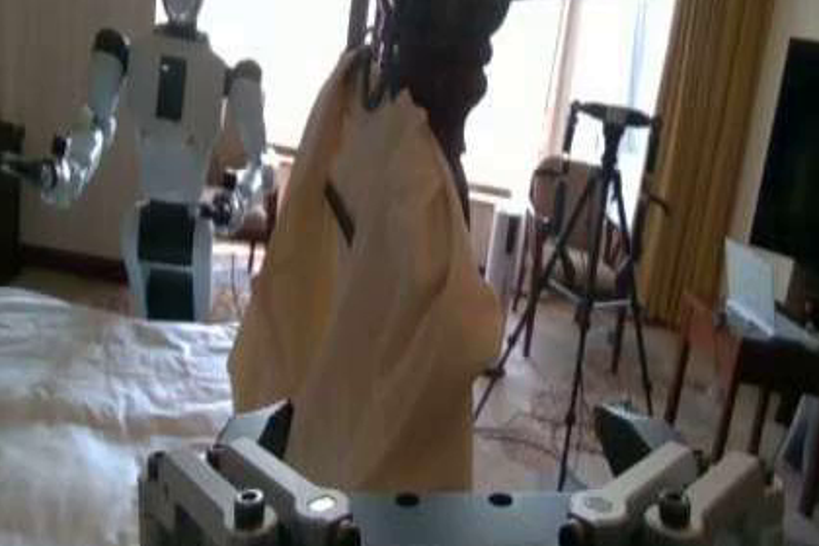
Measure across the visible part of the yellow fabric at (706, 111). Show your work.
Actual size ≈ 61.1 cm
Edges: (660, 102), (748, 119)
Apparent size = √((748 - 660)² + (119 - 102)²) = 90 px
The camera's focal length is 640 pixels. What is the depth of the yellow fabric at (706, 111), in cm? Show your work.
Distance = focal length · actual size / apparent size = 640 · 61.1 / 90 = 434.5 cm
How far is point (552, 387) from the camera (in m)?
3.55
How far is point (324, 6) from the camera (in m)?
4.56
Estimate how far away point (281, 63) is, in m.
4.55
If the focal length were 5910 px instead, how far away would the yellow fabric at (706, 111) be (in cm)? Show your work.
Distance = focal length · actual size / apparent size = 5910 · 61.1 / 90 = 4012.2 cm
